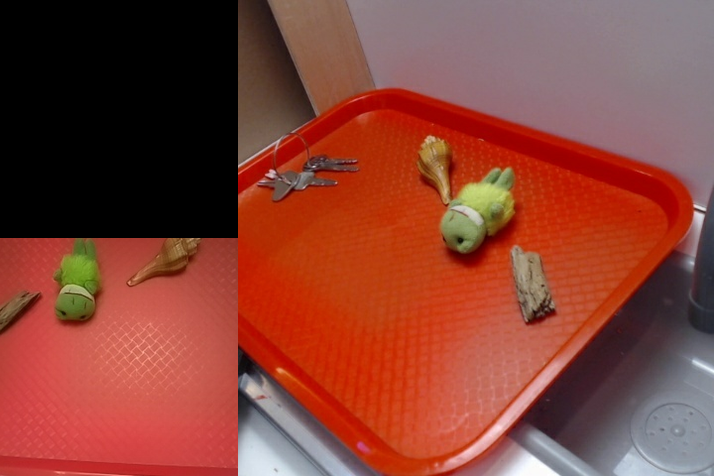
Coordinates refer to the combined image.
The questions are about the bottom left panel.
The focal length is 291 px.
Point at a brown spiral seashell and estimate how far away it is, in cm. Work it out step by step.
Location: (167, 257)
Endpoints: (159, 253), (179, 271)
Span in pixels = sqrt((179 - 159)**2 + (271 - 253)**2) = 27 px
Actual span ~ 2.6 cm
Depth = focal length * actual span / span in pixels = 291 * 2.6 / 27 = 28.0 cm
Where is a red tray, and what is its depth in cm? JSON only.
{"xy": [139, 436], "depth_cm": 28.1}
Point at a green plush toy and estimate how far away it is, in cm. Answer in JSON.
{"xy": [76, 289], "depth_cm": 27.0}
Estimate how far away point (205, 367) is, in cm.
28.4
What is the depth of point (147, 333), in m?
0.29
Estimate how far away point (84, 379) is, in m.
0.29
